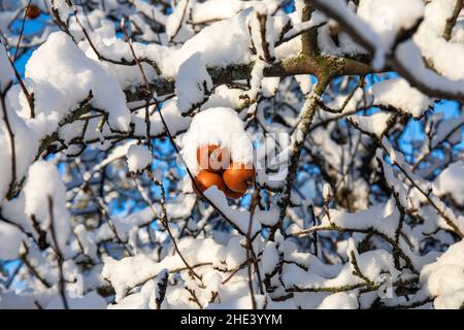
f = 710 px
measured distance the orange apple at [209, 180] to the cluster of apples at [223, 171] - 0.025 m
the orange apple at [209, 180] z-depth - 1.083 m
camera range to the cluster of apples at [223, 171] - 1.086 m
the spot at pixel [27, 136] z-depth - 0.876 m
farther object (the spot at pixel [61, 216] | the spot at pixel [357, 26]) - the spot at pixel [61, 216]
